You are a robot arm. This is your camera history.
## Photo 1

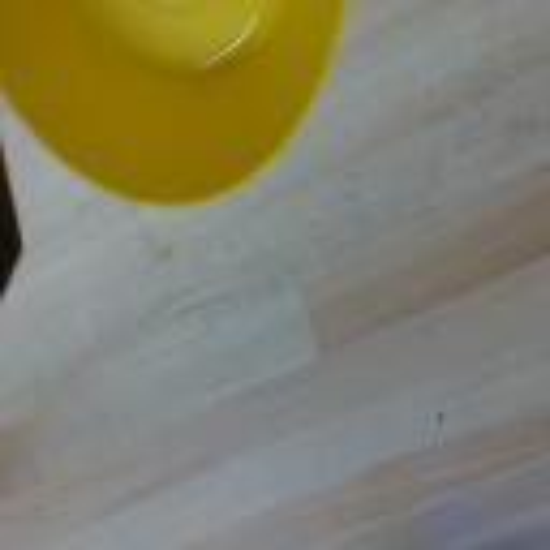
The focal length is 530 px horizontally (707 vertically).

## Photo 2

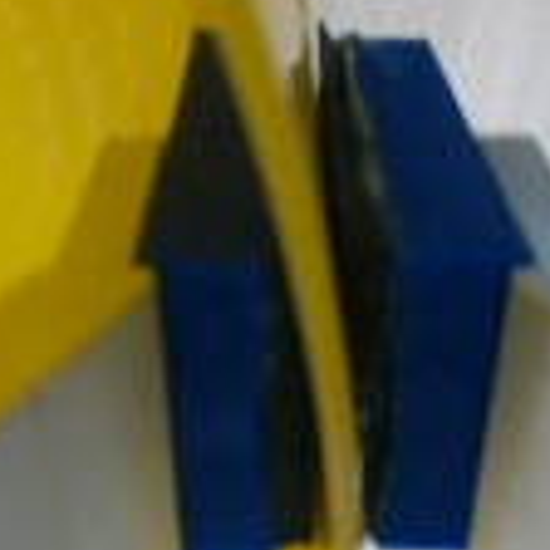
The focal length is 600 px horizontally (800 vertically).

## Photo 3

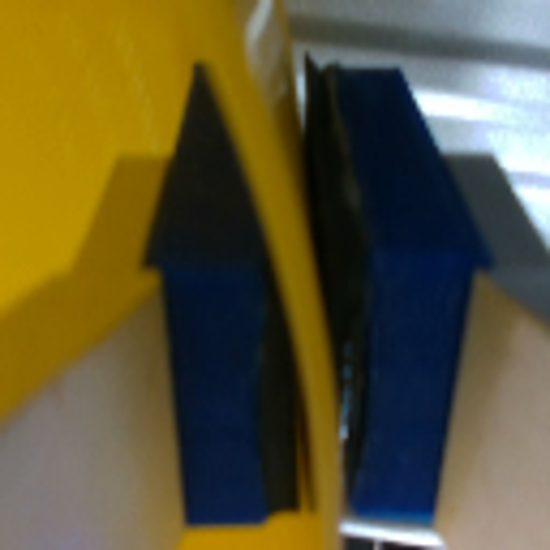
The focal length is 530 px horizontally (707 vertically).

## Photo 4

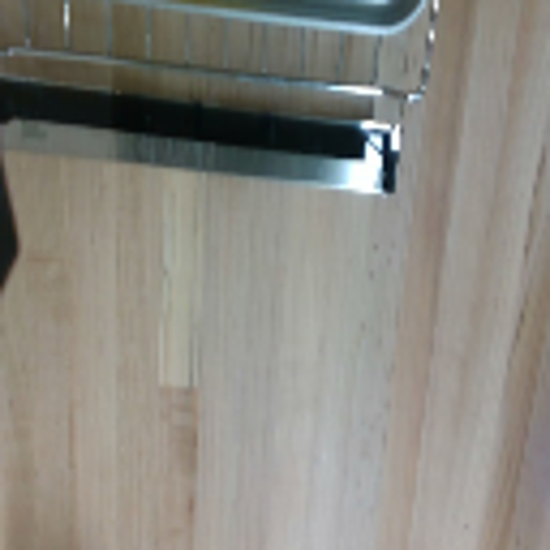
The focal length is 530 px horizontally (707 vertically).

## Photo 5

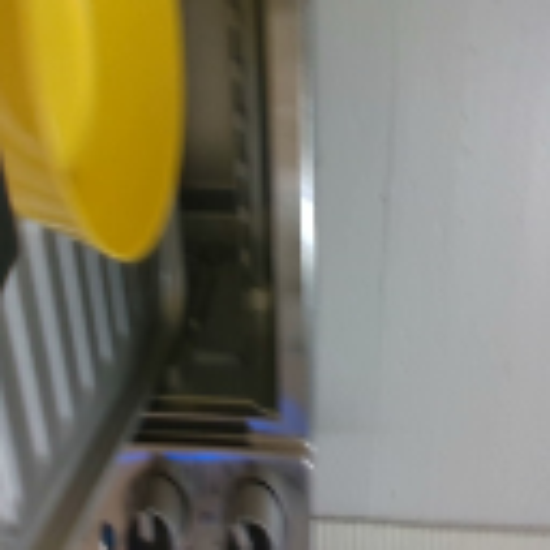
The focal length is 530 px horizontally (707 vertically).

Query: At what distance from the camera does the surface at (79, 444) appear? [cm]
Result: 28.3 cm from the camera.
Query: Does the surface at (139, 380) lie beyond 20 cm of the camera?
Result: Yep
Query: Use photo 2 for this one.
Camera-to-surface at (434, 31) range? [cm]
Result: Roughly 29.1 cm from the viewpoint.
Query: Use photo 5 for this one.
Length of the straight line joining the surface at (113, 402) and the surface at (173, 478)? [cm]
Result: Roughly 5.5 cm.
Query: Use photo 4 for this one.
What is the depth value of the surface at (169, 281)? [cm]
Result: I'd say 43.2 cm.
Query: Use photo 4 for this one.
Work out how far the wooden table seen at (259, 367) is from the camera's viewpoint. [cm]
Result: Its depth is about 45.4 cm.
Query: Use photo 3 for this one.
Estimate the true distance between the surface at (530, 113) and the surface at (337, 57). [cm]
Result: 8.2 cm or so.
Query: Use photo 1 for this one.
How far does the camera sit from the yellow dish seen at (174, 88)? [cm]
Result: The depth is 20.6 cm.
